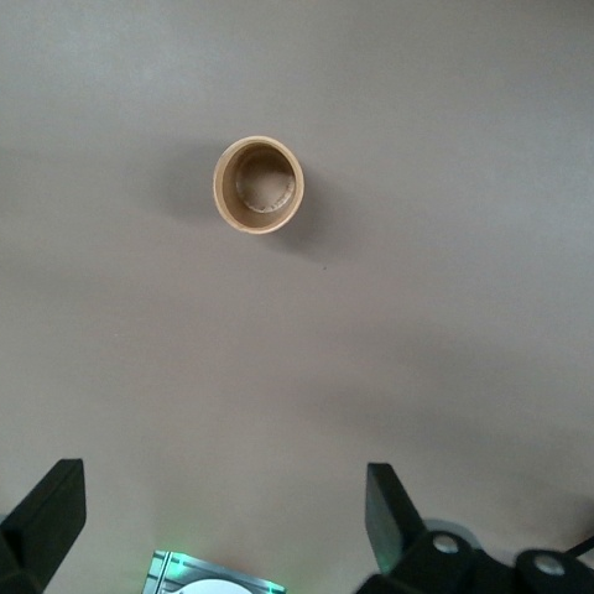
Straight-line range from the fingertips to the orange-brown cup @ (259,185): 0.411 metres.
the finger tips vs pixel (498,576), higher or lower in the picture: Higher.
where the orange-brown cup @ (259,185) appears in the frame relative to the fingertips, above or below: Above.
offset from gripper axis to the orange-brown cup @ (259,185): Right 0.012 metres and up 0.142 metres.
